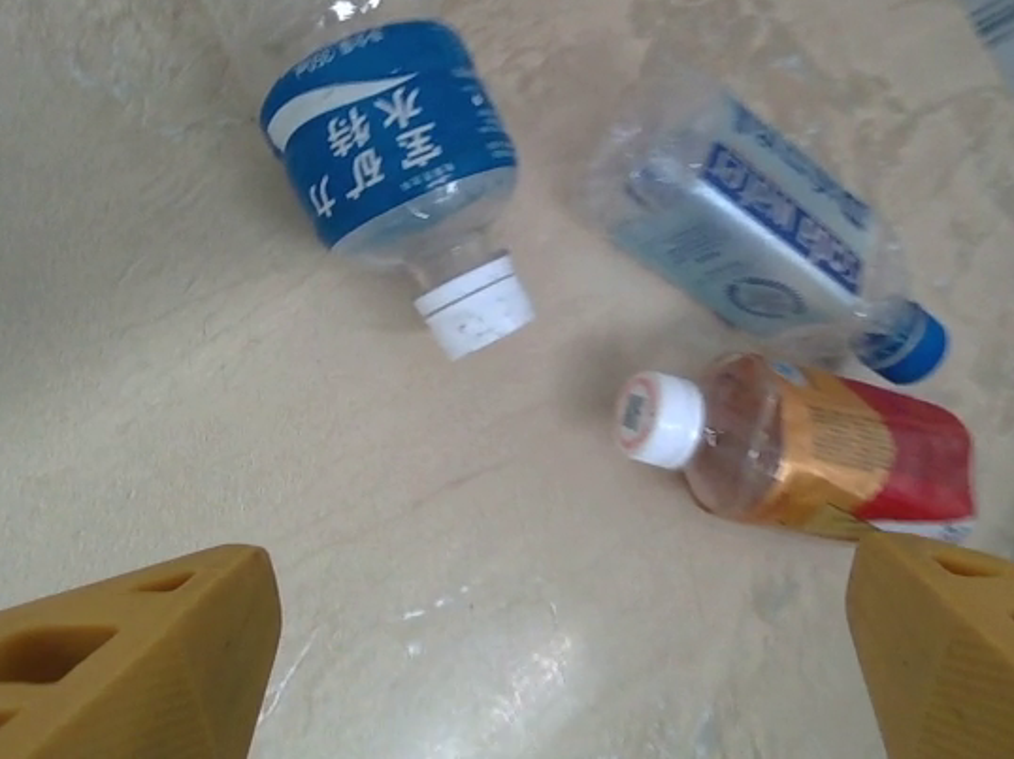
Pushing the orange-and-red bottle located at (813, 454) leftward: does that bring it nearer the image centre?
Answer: Yes
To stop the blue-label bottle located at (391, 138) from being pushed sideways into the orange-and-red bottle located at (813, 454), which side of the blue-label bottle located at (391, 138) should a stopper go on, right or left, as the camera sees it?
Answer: Right
